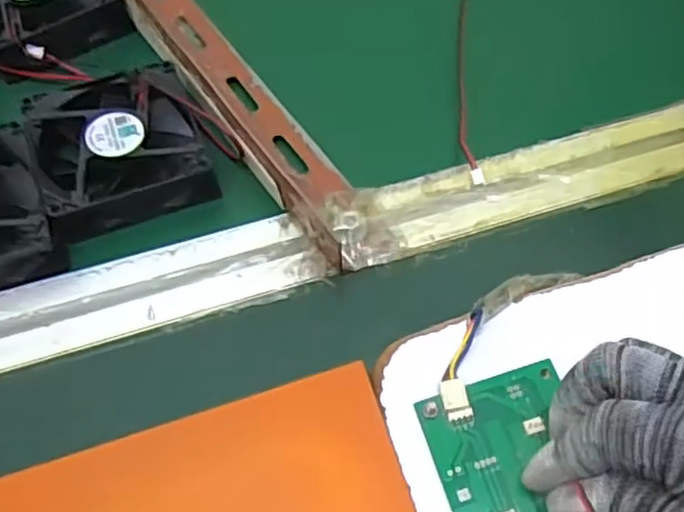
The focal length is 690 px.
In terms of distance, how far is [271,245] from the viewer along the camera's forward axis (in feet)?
1.173

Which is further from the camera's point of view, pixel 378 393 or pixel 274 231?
pixel 274 231

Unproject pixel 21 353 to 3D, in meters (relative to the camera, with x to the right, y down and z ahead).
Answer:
(-0.144, 0.046, 0.331)

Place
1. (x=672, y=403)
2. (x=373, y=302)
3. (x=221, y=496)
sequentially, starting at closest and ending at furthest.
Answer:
1. (x=672, y=403)
2. (x=221, y=496)
3. (x=373, y=302)

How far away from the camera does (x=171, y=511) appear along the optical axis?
27.5 centimetres

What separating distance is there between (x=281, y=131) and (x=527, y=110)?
270mm

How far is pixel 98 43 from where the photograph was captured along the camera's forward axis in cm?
43.4

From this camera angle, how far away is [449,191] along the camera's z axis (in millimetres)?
371

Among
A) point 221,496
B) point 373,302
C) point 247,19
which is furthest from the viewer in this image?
point 247,19

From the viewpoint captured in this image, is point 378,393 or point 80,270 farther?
point 80,270

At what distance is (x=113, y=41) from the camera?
1.430 feet

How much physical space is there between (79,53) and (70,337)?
0.185 metres

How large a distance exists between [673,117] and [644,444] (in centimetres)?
23.9

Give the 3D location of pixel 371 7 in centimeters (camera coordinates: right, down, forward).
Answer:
(2.7, -20.3, 58.1)

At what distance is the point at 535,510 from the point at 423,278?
0.127m

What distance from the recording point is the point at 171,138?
1.244 feet

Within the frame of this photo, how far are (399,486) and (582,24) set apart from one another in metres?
0.435

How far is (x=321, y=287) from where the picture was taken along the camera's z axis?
13.62 inches

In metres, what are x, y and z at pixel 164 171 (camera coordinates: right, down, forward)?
(-0.090, -0.043, 0.375)

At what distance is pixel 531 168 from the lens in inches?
14.82

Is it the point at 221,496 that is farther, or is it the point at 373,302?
the point at 373,302

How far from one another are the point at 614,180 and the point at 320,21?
0.993 feet

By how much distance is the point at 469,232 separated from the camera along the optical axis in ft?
1.174
